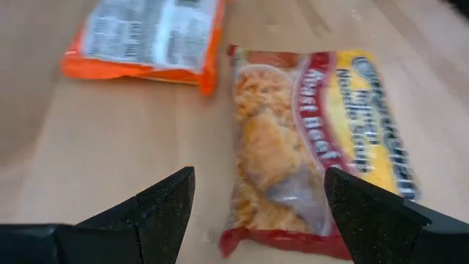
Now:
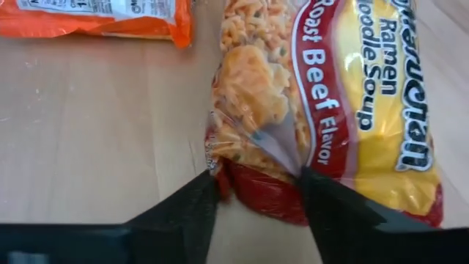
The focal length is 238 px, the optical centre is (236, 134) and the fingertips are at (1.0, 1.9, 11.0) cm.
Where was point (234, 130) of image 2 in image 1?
[253, 189]
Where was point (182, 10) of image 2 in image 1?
[209, 65]
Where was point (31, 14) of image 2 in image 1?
[89, 61]
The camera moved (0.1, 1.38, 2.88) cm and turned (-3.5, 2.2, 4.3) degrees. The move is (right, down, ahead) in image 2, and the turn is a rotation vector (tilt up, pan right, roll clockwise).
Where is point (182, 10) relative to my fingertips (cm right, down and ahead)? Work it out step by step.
Same point in image 1: (209, 65)
Lens distortion: small
Corrected for the turn = (209, 65) rotated by (3.5, -2.2, -4.3) degrees = (193, 51)
Disparity in y = 51 - 10 = 41 px
Pixels from centre = 51 - 134 = -83 px
Depth = (focal length * move down - pixels from centre * move ahead) / disparity = (238 * 1.38 - (-83) * 2.88) / 41 = (328.44 - (-239.04)) / 41 = 567.48 / 41 = 13.8 cm
Right of the camera = (x - centre x) * depth / focal length = (182 - 236) * 13.8 / 238 = -3.1 cm
Down from the camera = (y - centre y) * depth / focal length = (10 - 134) * 13.8 / 238 = -7.2 cm
Offset = (right, down, depth) - fingertips = (-3.1, -7.2, 13.8) - (1.0, 1.9, 11.0) = (-4.1, -9.1, 2.8) cm
Between the fingers? no
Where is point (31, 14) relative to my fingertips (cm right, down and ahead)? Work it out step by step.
Same point in image 1: (89, 61)
Lens distortion: small
Corrected for the turn = (89, 61) rotated by (3.5, -2.2, -4.3) degrees = (67, 55)
Disparity in y = 55 - 14 = 41 px
Pixels from centre = 55 - 134 = -79 px
Depth = (focal length * move down - pixels from centre * move ahead) / disparity = (238 * 1.38 - (-79) * 2.88) / 41 = (328.44 - (-227.52)) / 41 = 555.96 / 41 = 13.6 cm
Right of the camera: about -11.9 cm
Down from the camera: about -7.0 cm
Offset = (right, down, depth) - fingertips = (-11.9, -7.0, 13.6) - (1.0, 1.9, 11.0) = (-12.9, -8.9, 2.6) cm
Between the fingers? no
